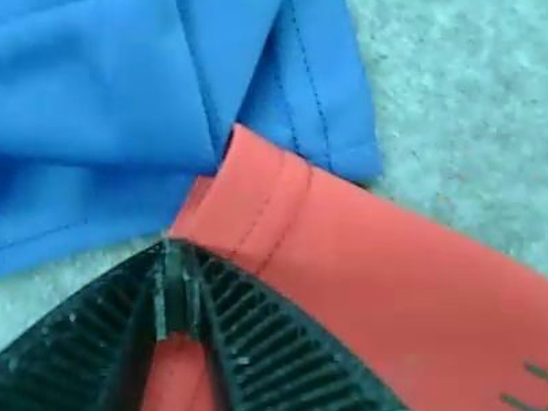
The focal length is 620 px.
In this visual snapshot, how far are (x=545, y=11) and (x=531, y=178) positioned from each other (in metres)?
0.040

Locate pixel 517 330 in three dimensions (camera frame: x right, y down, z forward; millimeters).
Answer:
(46, 23, 126)

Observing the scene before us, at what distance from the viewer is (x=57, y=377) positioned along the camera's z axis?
0.089m

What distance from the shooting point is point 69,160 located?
0.111m

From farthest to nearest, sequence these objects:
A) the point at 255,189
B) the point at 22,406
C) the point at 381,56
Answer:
1. the point at 381,56
2. the point at 255,189
3. the point at 22,406

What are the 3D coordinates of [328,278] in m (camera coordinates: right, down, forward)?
(0.010, 0.014, 0.124)

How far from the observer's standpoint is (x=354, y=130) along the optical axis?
13.4 cm

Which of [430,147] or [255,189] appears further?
[430,147]

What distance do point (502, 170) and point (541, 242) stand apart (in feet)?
0.061

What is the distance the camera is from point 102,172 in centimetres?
12.7

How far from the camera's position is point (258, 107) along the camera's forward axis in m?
0.134

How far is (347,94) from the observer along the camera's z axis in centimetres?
13.5

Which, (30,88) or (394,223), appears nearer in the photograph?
(30,88)

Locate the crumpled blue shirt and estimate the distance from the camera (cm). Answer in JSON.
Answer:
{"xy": [31, 37], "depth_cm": 9.9}

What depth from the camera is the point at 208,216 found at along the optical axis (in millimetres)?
120

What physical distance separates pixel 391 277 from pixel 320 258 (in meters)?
0.014

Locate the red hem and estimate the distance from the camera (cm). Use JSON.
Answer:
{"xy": [247, 201], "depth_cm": 11.9}

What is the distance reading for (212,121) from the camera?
0.116 m

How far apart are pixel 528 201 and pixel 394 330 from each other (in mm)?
50
